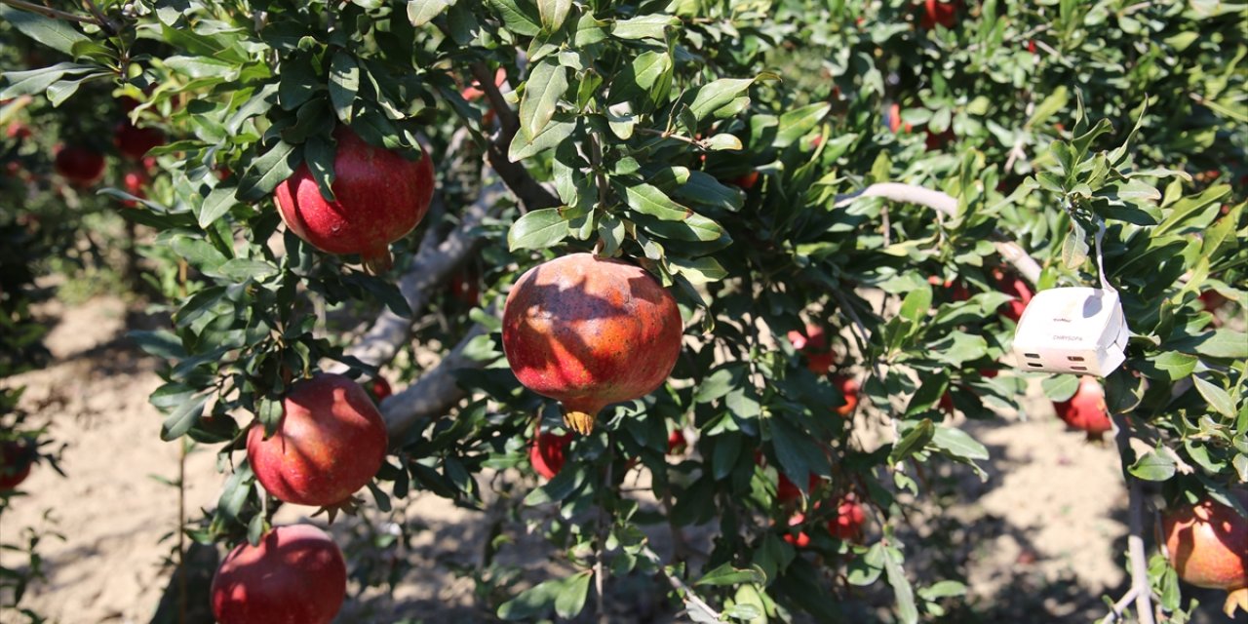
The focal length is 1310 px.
Check whether the width of the ripe red pomegranate at <591, 333> is under 14 centimetres.
yes
How about the green leaf at <542, 97>, does it exceed 3.2 centimetres across?
no
I want to know how far the ripe red pomegranate at <591, 333> is from the camera. Give it in cm.
approx. 68.0 centimetres
